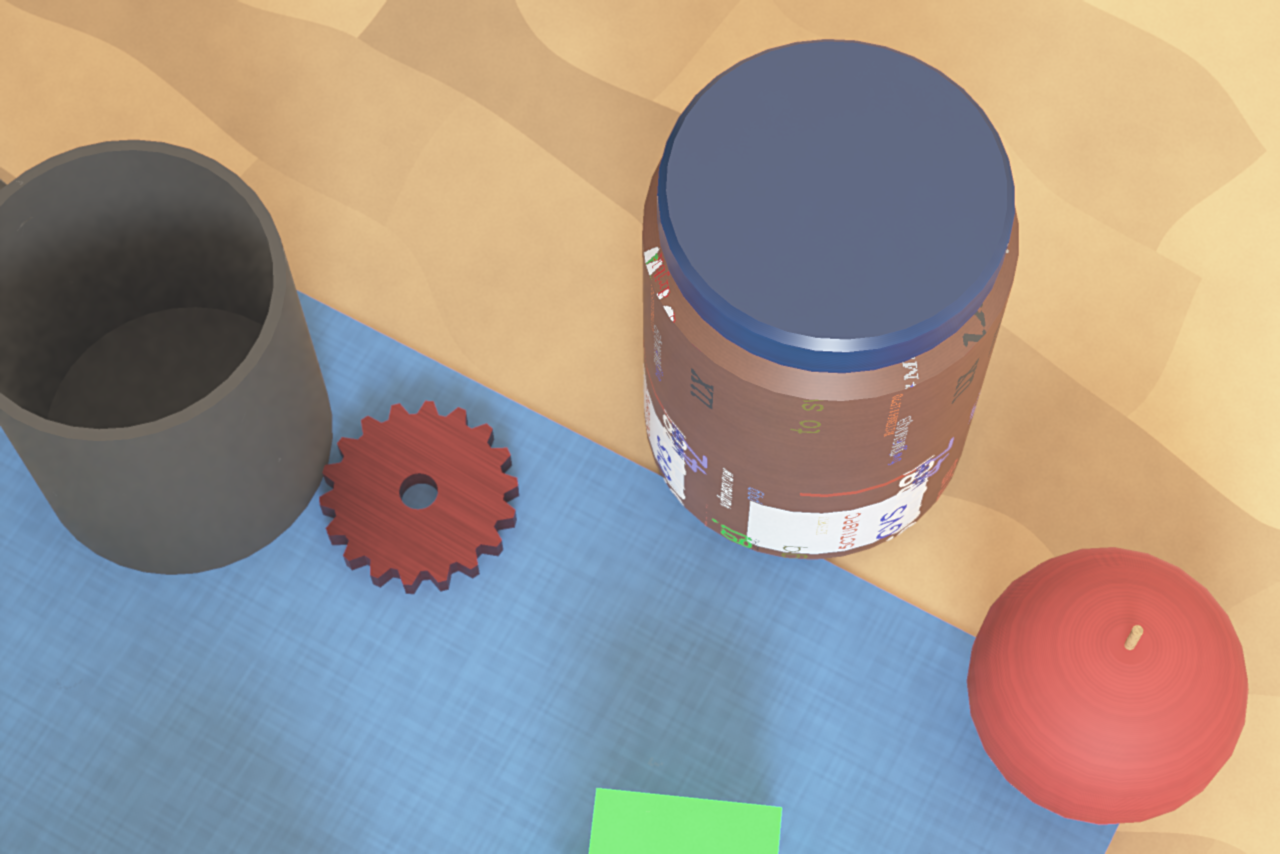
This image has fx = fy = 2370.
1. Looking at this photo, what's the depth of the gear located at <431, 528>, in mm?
623
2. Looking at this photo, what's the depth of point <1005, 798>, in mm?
600
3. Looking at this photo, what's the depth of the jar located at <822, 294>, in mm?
516
